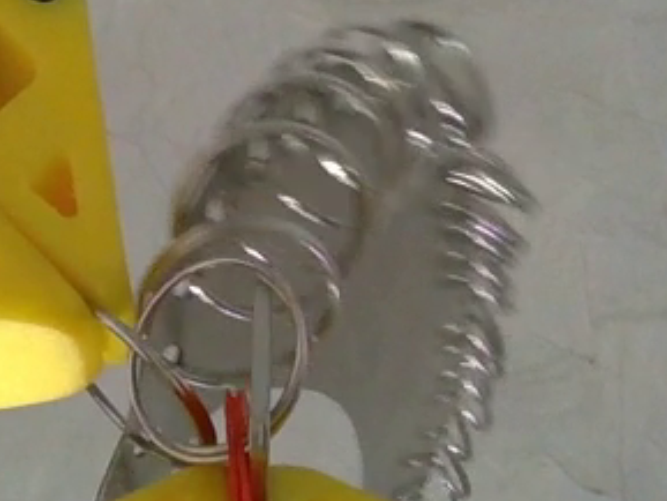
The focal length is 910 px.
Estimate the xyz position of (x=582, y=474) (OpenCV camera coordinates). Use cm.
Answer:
(10.4, 9.4, 40.5)

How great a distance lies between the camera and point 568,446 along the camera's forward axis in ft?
1.341

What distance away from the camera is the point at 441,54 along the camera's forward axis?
17.08 inches

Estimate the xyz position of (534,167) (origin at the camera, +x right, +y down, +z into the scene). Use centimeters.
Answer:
(9.4, -4.0, 44.1)

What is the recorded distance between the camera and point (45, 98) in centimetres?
8.9

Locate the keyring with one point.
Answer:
(418, 199)

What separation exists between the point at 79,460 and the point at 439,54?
0.273 m

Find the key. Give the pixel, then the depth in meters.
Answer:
[245,455], 0.083 meters

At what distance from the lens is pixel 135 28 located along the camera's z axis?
52.3cm

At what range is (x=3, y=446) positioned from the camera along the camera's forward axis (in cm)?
47.9

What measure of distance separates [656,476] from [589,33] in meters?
0.205

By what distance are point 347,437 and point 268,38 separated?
219mm

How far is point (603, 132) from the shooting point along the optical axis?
43.6cm

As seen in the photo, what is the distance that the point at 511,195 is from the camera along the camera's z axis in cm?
42.5

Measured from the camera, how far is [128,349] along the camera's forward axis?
88mm

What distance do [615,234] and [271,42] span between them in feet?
0.676
